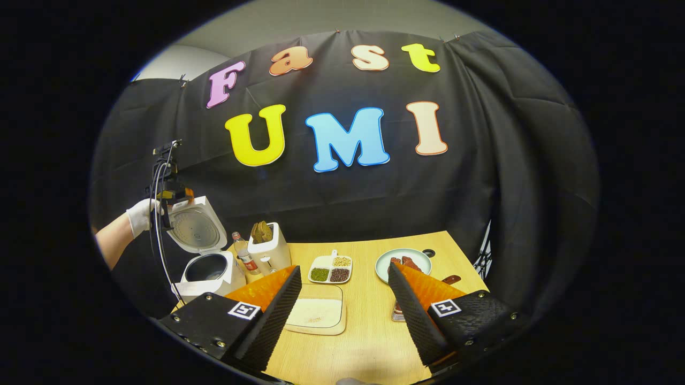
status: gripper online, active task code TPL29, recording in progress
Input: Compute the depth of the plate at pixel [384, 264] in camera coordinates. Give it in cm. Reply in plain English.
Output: 58.2cm from the camera.
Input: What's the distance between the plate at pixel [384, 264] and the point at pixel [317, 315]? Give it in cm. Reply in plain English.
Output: approx 32.0cm
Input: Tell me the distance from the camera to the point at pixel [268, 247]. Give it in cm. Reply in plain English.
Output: It's 52.4cm away.
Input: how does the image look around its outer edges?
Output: black, with a round fisheye vignette
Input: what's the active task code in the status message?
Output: the active task code is TPL29.
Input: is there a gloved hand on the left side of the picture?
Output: yes, a white-gloved one
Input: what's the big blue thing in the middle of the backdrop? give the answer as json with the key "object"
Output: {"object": "letter m"}
